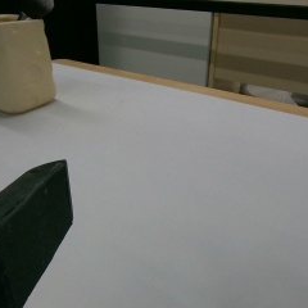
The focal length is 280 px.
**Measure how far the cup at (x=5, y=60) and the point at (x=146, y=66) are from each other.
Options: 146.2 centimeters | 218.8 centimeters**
146.2 centimeters

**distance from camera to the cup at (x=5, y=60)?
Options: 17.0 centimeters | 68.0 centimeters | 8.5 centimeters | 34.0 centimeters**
34.0 centimeters

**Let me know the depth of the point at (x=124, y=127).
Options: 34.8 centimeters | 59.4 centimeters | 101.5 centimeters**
34.8 centimeters

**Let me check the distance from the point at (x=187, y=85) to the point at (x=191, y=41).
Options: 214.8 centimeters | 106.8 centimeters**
106.8 centimeters

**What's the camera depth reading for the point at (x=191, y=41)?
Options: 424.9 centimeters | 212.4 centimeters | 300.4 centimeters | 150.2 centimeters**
150.2 centimeters

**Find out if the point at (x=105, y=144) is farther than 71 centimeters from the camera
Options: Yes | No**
No

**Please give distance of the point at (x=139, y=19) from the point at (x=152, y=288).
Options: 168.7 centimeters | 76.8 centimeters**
168.7 centimeters

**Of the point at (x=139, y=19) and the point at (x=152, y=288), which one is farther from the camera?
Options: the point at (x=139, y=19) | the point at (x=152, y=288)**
the point at (x=139, y=19)

